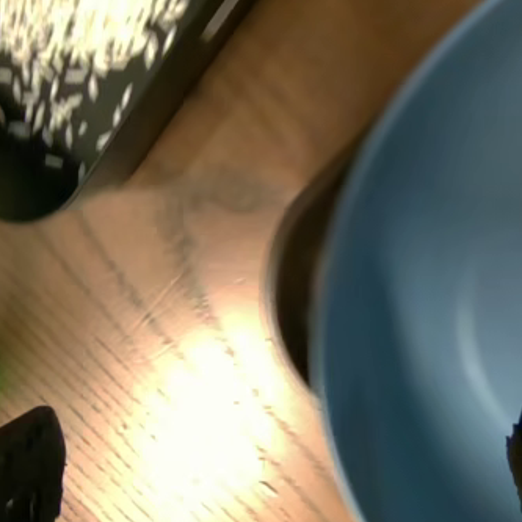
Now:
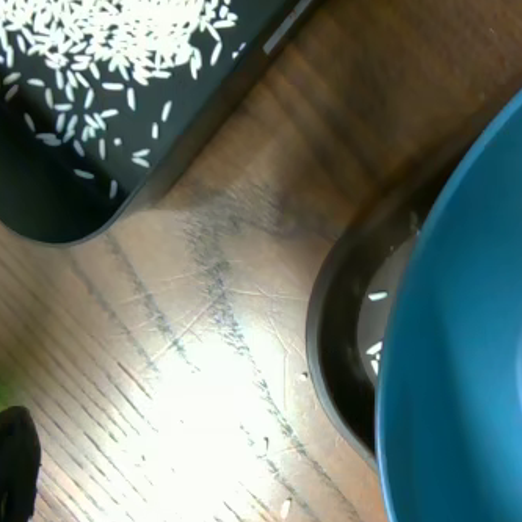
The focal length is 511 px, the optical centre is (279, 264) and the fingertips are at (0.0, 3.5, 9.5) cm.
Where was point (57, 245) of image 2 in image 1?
[28, 224]
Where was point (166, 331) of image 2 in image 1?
[139, 305]
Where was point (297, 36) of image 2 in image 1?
[244, 19]
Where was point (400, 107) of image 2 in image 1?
[345, 81]
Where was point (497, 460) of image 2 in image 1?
[449, 428]
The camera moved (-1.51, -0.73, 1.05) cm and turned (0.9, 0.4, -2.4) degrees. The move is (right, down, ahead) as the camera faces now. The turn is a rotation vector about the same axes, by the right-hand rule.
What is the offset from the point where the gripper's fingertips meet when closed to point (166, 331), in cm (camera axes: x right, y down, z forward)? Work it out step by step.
Same point in image 1: (139, 305)
Lens distortion: small
Without the rotation = (139, 305) rotated by (-0.9, -0.4, 2.4) degrees = (133, 307)
Parallax in x = 133 - 166 = -33 px
Pixels from centre = 133 - 279 = -146 px
Depth = (focal length · move right - pixels from centre · move ahead) / parallax = (511 · (-1.51) - (-146) · 1.05) / (-33) = (-771.61 - (-153.3)) / (-33) = -618.31 / (-33) = 18.7 cm
Right of the camera = (x - centre x) · depth / focal length = (166 - 279) · 18.7 / 511 = -4.1 cm
Down from the camera = (y - centre y) · depth / focal length = (331 - 264) · 18.7 / 511 = 2.5 cm
Offset = (right, down, depth) - fingertips = (-4.1, 2.5, 18.7) - (0.0, 3.5, 9.5) = (-4.1, -1.0, 9.2) cm
Between the fingers? no
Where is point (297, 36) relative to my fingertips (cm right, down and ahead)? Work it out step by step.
Same point in image 1: (244, 19)
Lens distortion: small
Without the rotation = (244, 19) rotated by (-0.9, -0.4, 2.4) degrees = (251, 27)
Parallax in x = 251 - 297 = -46 px
Pixels from centre = 251 - 279 = -28 px
Depth = (focal length · move right - pixels from centre · move ahead) / parallax = (511 · (-1.51) - (-28) · 1.05) / (-46) = (-771.61 - (-29.4)) / (-46) = -742.21 / (-46) = 16.1 cm
Right of the camera = (x - centre x) · depth / focal length = (297 - 279) · 16.1 / 511 = 0.6 cm
Down from the camera = (y - centre y) · depth / focal length = (36 - 264) · 16.1 / 511 = -7.2 cm
Offset = (right, down, depth) - fingertips = (0.6, -7.2, 16.1) - (0.0, 3.5, 9.5) = (0.6, -10.7, 6.6) cm
Between the fingers? no
